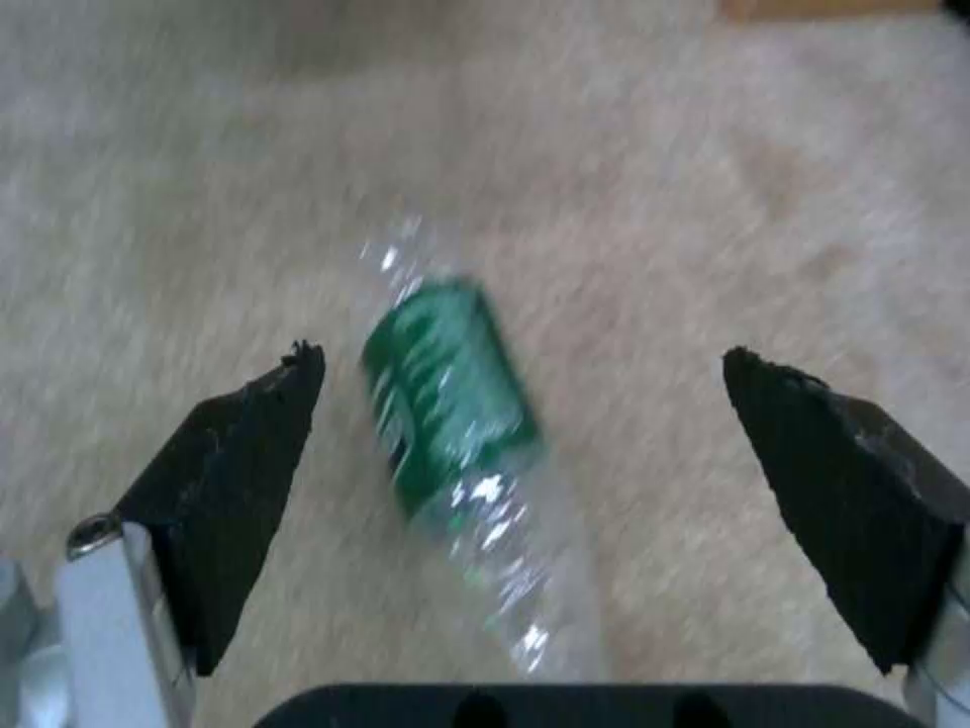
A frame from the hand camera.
<question>Tell me how far into the scene the green label at pixel (453, 411) sits, measured from the camera.</question>
<answer>I'd estimate 16.0 centimetres.</answer>
<question>I'd like to know the width of the green label at pixel (453, 411).</question>
<answer>Around 5.0 centimetres across.</answer>
<question>I need the actual distance from the bottle at pixel (483, 493) to the green label at pixel (453, 411), not the on-screen one.</question>
<answer>It's about 2.2 centimetres.</answer>
